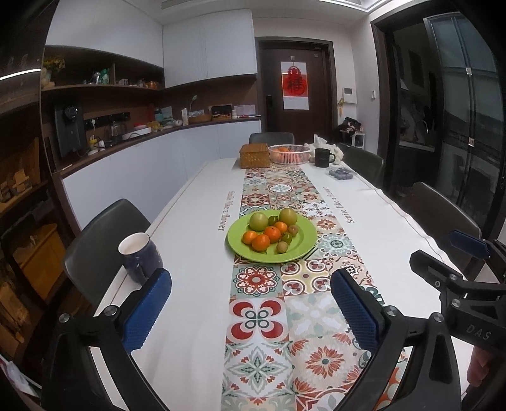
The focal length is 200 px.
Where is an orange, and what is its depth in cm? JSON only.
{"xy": [261, 242], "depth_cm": 42.1}
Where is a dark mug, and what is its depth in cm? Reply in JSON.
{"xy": [139, 253], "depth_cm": 33.5}
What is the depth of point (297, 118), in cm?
224.0
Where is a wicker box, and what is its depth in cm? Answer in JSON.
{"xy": [253, 154], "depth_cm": 99.5}
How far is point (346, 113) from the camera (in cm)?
199.4
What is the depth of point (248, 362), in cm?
22.4
